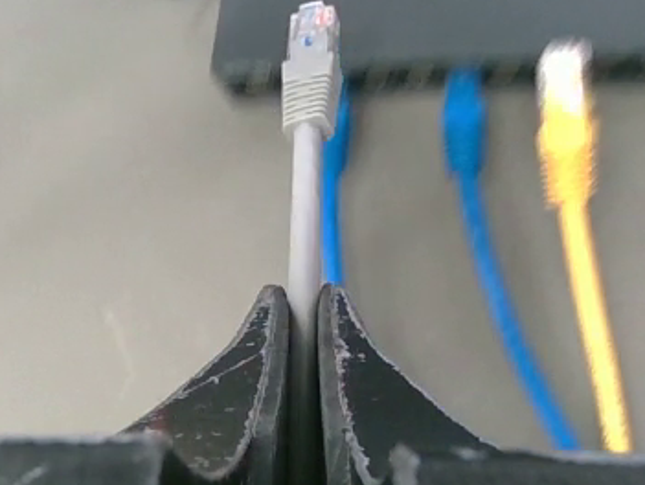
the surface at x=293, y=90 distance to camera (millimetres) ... 165
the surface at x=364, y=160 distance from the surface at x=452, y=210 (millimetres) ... 36
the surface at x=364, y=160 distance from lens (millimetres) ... 248
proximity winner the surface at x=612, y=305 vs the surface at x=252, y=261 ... surface at x=612, y=305
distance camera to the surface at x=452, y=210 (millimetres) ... 235
